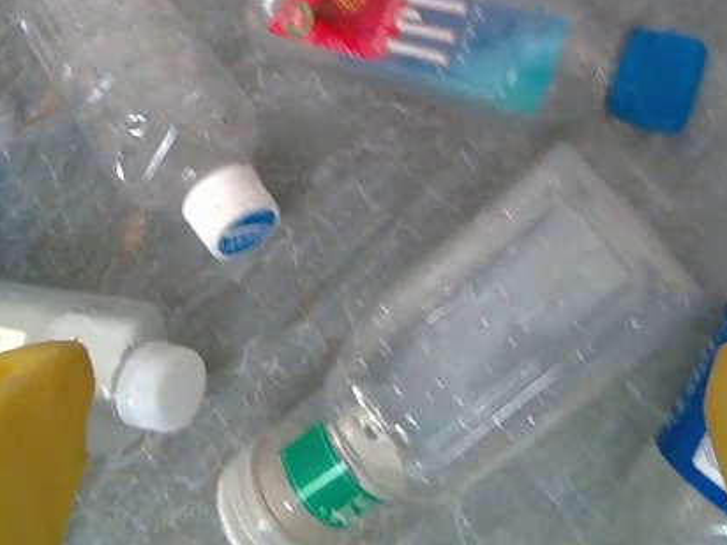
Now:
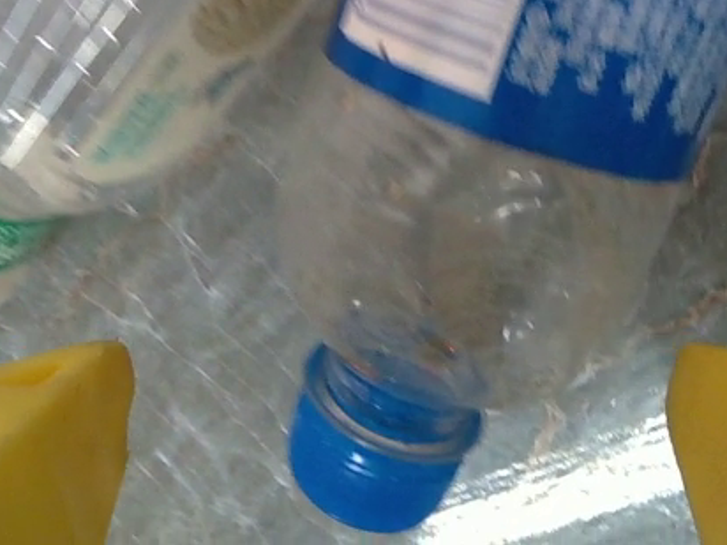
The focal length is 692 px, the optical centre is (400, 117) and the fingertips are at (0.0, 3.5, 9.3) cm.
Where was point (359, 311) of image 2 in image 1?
out of view
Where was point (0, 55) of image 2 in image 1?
[465, 421]
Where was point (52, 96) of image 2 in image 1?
[489, 450]
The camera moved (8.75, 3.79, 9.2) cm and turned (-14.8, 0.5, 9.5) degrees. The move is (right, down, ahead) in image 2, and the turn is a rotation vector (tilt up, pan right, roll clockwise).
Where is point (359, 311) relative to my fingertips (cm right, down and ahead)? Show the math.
Same point in image 1: out of view, so can't triangulate
Estimated depth ≈ 9.1 cm
Right of the camera = (x − centre x) × depth / focal length = (359 − 400) × 9.1 / 692 = -0.5 cm
Down from the camera = (y − centre y) × depth / focal length = (311 − 117) × 9.1 / 692 = 2.6 cm
From the fingertips = (right, down, depth) − fingertips = (-0.5, 2.6, 9.1) − (0.0, 3.5, 9.3) = (-0.5, -0.9, -0.2) cm
Between the fingers? yes
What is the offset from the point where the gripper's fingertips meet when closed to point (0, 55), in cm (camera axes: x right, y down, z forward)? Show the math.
Same point in image 1: (465, 421)
Lens distortion: small
Corrected for the turn = (465, 421) rotated by (14.8, -0.5, -9.5) degrees = (486, 213)
Shift in x = 486 − 0 = 486 px
Pixels from centre = 486 − 400 = 86 px
Depth = (focal length × move right − pixels from centre × move ahead) / shift = (692 × 8.75 − 86 × 9.2) / 486 = (6055 − 791.2) / 486 = 5263.8 / 486 = 10.8 cm
Right of the camera = (x − centre x) × depth / focal length = (0 − 400) × 10.8 / 692 = -6.2 cm
Down from the camera = (y − centre y) × depth / focal length = (55 − 117) × 10.8 / 692 = -1.0 cm
From the fingertips = (right, down, depth) − fingertips = (-6.2, -1.0, 10.8) − (0.0, 3.5, 9.3) = (-6.2, -4.5, 1.5) cm
Between the fingers? no
